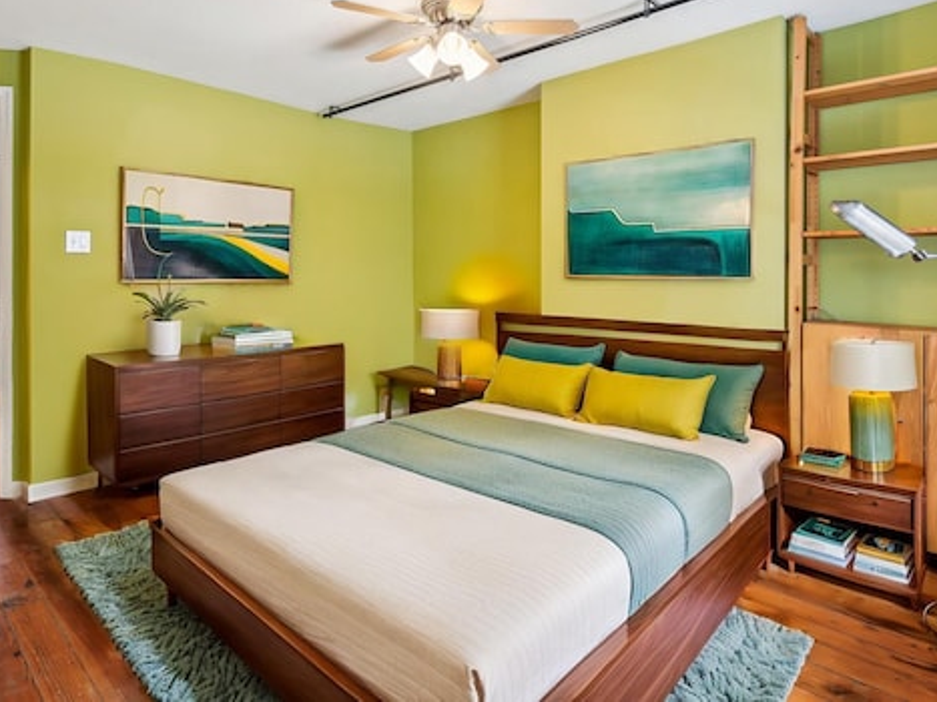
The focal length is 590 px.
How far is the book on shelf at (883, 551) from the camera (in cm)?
243.2
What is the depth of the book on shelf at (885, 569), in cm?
238.1
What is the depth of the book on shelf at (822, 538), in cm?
255.5
